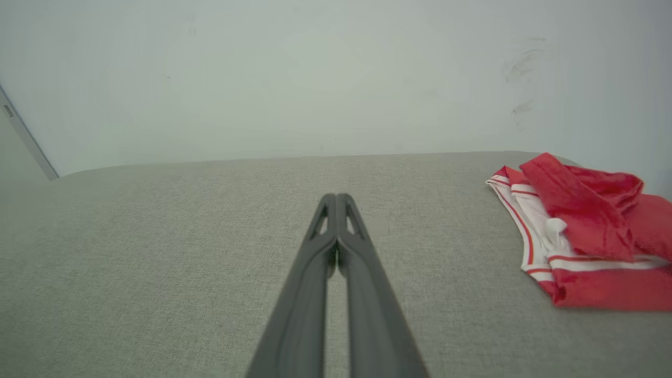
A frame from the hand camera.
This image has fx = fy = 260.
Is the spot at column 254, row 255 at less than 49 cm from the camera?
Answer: Yes.
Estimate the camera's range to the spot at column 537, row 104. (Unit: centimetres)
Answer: 56.1
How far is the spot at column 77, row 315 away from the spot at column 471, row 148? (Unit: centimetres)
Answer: 73.9
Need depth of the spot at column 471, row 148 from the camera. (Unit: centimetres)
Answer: 63.1
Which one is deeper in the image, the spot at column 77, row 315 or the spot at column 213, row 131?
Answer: spot at column 213, row 131
